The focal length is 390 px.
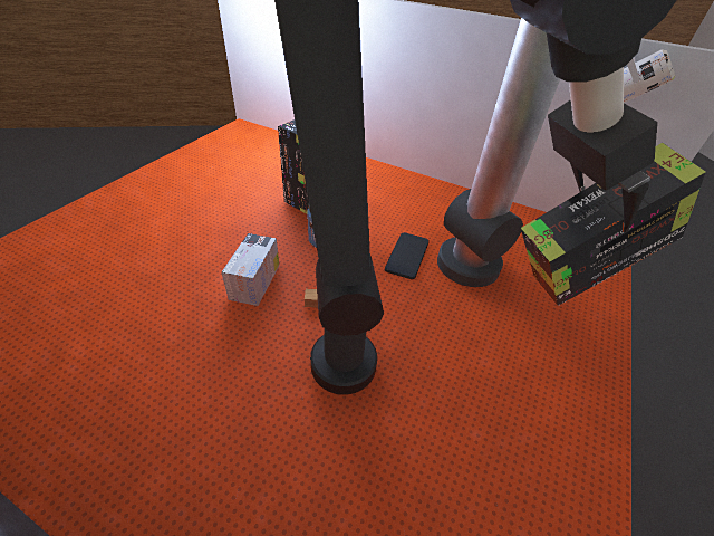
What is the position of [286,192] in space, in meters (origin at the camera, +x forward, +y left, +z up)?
(1.019, 0.186, 0.198)

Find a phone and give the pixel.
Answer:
[407, 256]

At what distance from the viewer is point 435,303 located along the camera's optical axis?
81.2 centimetres

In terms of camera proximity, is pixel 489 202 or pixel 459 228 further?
pixel 459 228

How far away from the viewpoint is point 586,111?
373mm

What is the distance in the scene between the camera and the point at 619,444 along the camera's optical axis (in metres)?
0.615

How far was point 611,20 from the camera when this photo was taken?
0.276 meters

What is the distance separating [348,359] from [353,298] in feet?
0.524

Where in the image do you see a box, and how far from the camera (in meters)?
(251, 269), 0.741 meters

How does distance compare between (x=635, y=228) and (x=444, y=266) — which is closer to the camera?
(x=635, y=228)

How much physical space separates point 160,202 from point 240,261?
419 millimetres

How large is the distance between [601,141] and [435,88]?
73.5 cm

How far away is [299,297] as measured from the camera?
0.802m

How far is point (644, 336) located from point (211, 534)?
1.887m

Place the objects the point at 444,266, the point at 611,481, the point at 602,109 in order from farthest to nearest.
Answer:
the point at 444,266 > the point at 611,481 > the point at 602,109

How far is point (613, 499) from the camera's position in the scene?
55.6 cm

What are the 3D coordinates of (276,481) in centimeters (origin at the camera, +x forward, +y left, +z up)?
(54.8, 11.4, -30.2)

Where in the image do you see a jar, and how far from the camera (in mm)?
(648, 75), 748 mm

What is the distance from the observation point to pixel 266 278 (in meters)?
0.796

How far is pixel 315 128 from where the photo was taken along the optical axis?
357mm
